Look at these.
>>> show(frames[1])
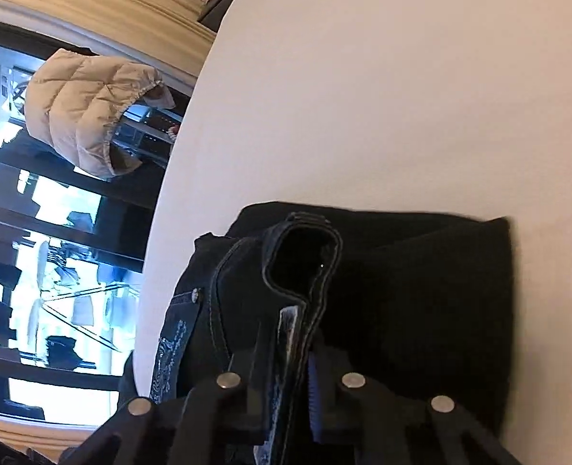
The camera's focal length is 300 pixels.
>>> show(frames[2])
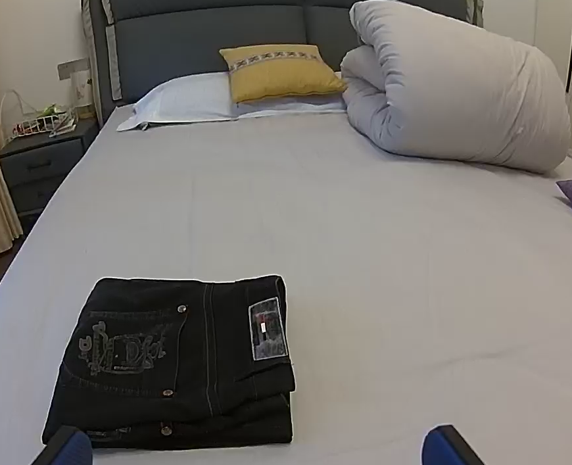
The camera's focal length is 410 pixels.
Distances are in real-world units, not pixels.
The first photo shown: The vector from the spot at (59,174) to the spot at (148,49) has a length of 0.88 m.
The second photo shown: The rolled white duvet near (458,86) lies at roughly 1.02 m from the camera.
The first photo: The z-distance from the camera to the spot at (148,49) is 1.37 m.
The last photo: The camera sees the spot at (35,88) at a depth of 1.89 m.
